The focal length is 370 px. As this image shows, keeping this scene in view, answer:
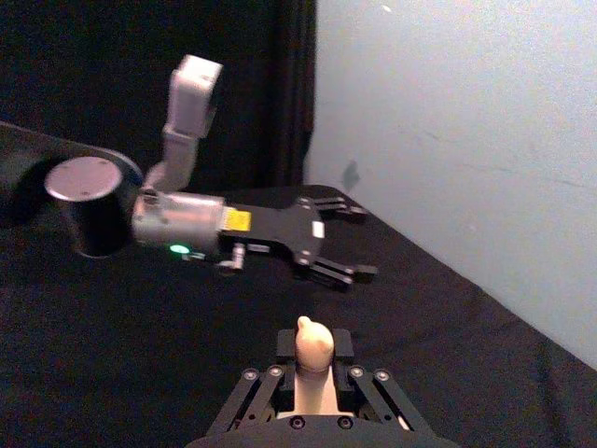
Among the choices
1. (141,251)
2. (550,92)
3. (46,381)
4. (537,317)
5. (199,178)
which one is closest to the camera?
(46,381)

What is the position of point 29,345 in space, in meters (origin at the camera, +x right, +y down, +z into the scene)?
(-0.264, 0.120, 0.360)

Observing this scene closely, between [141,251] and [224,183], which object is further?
[224,183]

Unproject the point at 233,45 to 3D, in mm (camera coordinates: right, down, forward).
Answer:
(-145, -415, 846)

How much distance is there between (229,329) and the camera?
412mm

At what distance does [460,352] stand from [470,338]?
0.03m

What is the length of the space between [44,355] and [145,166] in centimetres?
60.1

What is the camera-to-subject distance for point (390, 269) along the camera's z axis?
22.02 inches

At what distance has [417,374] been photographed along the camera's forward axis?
375mm

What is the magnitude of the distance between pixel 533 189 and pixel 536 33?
177 millimetres

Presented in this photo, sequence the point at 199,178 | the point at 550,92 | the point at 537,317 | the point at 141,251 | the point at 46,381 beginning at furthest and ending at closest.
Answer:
1. the point at 199,178
2. the point at 141,251
3. the point at 537,317
4. the point at 550,92
5. the point at 46,381

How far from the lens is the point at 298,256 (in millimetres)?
329

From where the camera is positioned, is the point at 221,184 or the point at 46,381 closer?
the point at 46,381

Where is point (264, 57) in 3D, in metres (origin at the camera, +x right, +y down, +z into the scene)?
(-0.077, -0.404, 0.886)

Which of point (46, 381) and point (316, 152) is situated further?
point (316, 152)

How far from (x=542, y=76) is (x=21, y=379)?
616mm

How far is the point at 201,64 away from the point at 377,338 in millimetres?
335

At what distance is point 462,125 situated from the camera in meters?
0.53

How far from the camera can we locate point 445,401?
1.138 feet

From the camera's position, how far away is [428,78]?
57.1 cm

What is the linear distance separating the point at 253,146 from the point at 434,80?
0.52m

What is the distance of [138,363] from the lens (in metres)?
0.35

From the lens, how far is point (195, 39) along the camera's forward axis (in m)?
0.81
